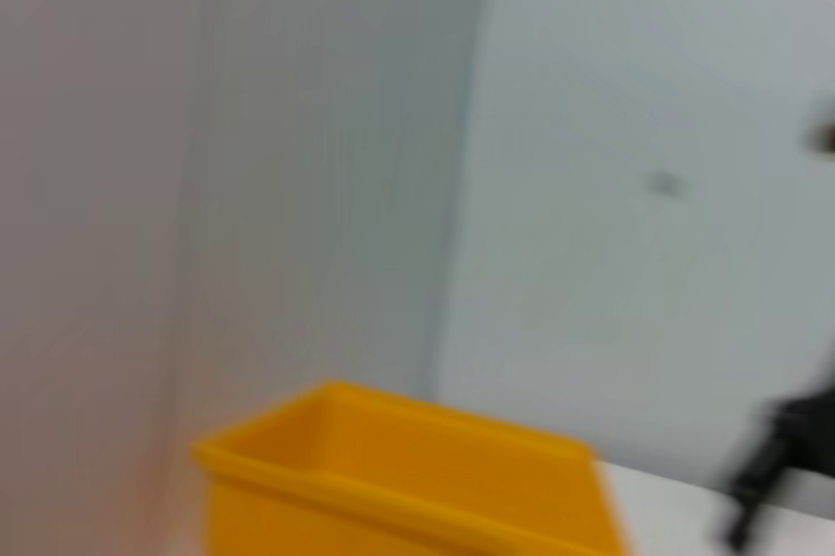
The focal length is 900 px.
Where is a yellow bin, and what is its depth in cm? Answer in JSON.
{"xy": [353, 470], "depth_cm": 58.8}
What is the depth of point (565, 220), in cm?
85.5
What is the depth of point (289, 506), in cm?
46.1
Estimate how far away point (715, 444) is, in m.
0.83
